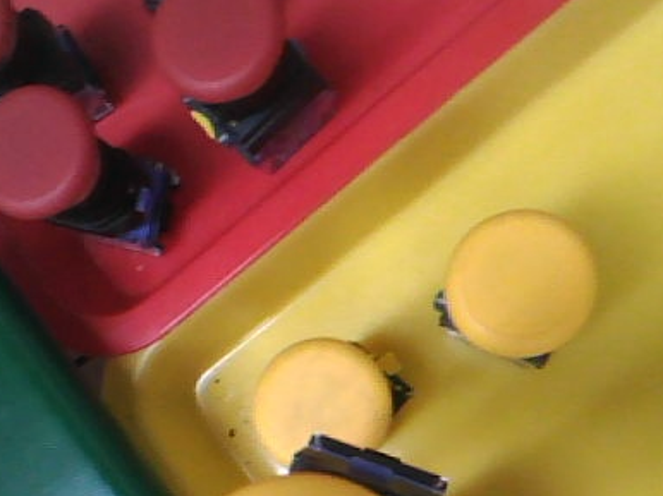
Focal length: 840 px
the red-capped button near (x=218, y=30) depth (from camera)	23.5 cm
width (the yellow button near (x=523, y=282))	3.8 cm
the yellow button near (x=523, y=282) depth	22.1 cm
